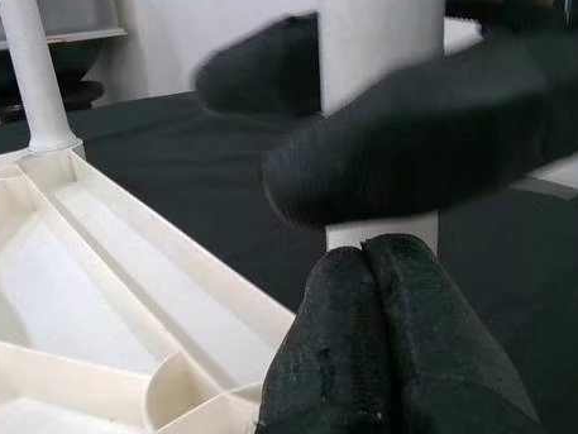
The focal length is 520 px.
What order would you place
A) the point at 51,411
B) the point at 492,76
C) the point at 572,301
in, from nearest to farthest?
the point at 492,76 → the point at 51,411 → the point at 572,301

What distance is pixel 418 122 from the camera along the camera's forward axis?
0.09 m

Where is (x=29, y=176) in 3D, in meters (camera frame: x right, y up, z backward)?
(-0.235, 0.037, -0.492)

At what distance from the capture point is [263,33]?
15.9 cm

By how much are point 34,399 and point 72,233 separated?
0.16m

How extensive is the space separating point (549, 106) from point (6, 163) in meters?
0.52

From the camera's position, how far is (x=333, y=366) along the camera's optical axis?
6.1 centimetres

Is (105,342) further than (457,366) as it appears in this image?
Yes

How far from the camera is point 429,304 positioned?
2.67 inches

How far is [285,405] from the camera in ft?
0.20

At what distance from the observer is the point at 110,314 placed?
300 millimetres

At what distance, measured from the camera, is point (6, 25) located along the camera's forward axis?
495 mm

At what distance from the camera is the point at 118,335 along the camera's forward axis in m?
0.28

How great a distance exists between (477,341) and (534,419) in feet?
0.04

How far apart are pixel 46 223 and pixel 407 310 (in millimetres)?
415

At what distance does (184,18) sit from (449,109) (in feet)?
3.02

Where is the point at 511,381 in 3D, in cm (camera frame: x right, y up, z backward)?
(2.6, -2.0, -5.8)

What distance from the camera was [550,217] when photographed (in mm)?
418

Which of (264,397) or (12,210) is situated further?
(12,210)

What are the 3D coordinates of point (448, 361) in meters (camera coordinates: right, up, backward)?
(0.019, -0.017, -0.059)

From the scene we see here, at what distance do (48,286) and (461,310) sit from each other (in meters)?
0.32

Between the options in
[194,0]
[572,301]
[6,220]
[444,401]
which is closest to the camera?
[444,401]

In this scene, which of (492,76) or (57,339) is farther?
(57,339)
